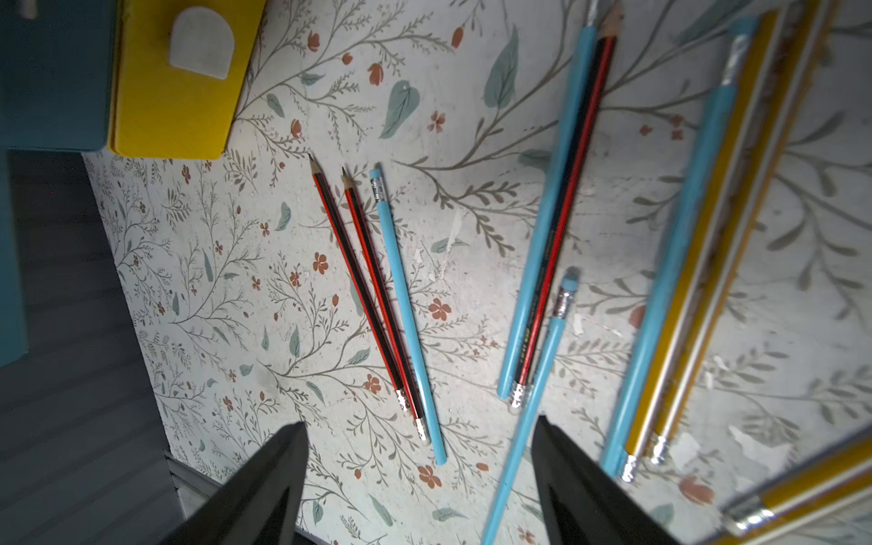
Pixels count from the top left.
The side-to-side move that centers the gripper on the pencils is 1.3 cm to the left.
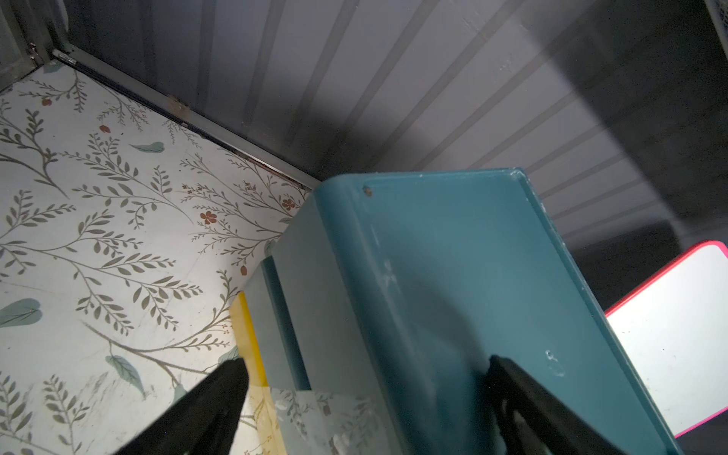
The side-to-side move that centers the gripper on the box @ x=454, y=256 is 3.9 cm to the right.
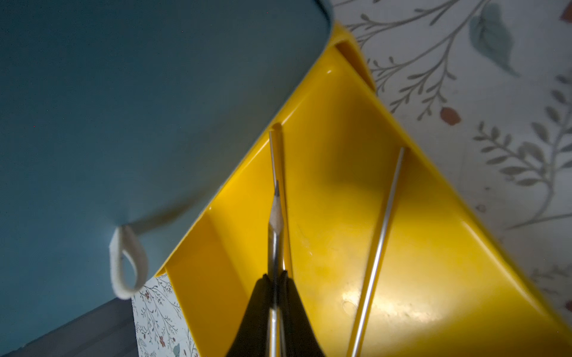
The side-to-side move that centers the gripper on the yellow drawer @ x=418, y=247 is 7.9 cm to the right.
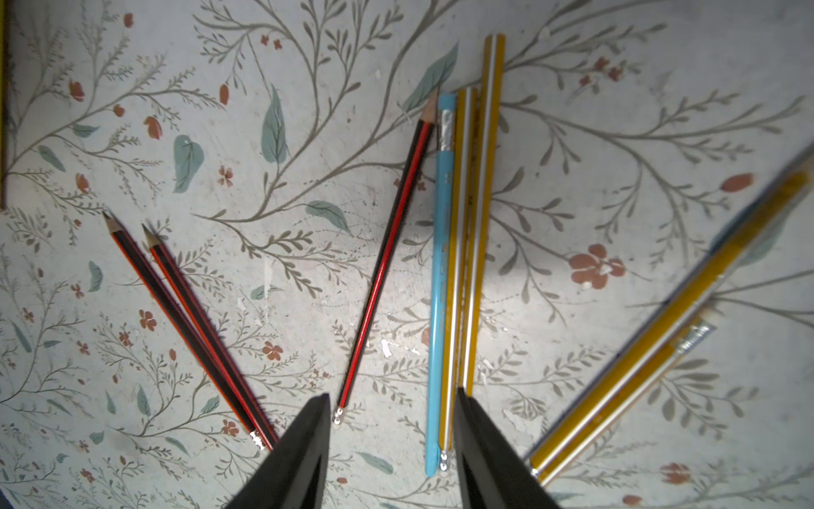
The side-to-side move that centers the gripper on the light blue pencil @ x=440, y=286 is 2.0 cm to the right.
